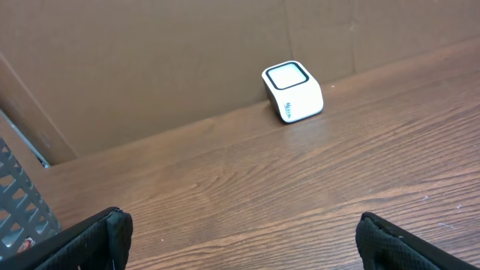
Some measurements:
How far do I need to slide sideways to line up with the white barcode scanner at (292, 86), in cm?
right 10.1 cm
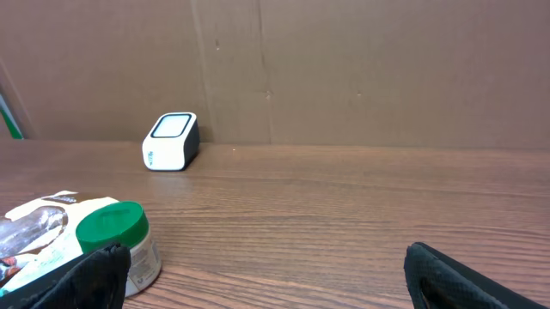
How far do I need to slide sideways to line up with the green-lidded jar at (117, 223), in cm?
left 16.1 cm
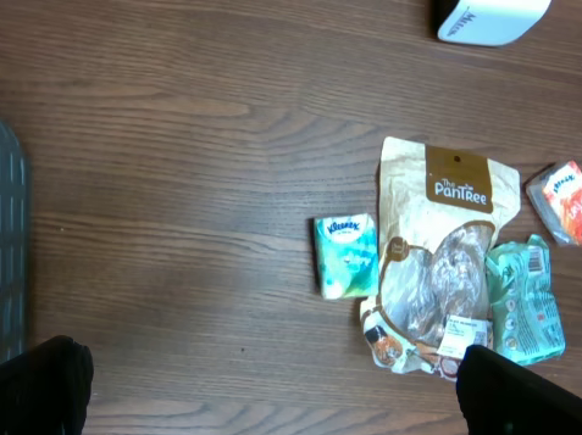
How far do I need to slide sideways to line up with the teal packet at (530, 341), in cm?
right 25.5 cm
